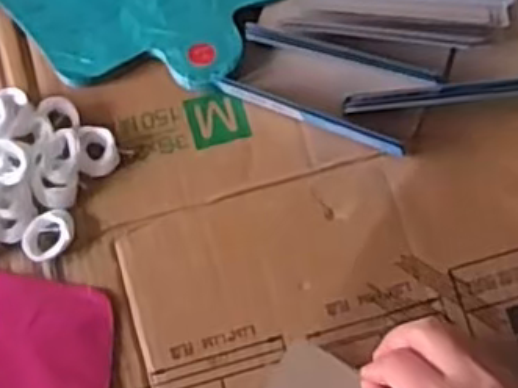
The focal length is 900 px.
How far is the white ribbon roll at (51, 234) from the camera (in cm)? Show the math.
Endpoints: (20, 237), (74, 237)
Real size ≈ 2.9 cm
Size in the image = 74 − 20 = 54 px
Distance = focal length × real size ÷ size in the image = 900 × 2.9 ÷ 54 = 48.3 cm
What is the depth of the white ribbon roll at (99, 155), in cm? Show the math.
Endpoints: (98, 125), (98, 179)
Real size ≈ 3.0 cm
Size in the image = 179 − 125 = 54 px
Distance = focal length × real size ÷ size in the image = 900 × 3.0 ÷ 54 = 50.0 cm
